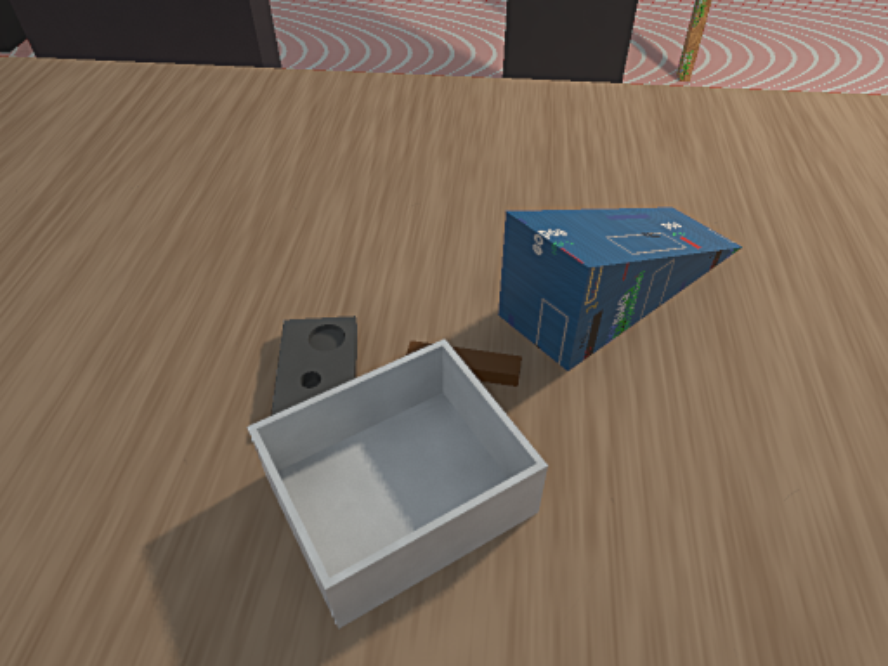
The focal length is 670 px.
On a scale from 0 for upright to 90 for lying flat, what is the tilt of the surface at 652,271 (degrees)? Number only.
0
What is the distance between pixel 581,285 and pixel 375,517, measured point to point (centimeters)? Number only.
15.0
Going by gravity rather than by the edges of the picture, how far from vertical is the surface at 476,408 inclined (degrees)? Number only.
0
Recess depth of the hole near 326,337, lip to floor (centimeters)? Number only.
0.4
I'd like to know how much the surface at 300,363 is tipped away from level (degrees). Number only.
1
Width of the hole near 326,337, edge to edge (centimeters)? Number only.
2.1
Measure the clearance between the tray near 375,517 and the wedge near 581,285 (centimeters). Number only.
6.1
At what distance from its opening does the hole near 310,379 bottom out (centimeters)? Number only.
0.8
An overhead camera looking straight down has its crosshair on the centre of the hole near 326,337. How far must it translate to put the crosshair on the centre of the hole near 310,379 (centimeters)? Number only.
3.1
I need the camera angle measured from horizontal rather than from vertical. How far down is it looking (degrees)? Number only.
47
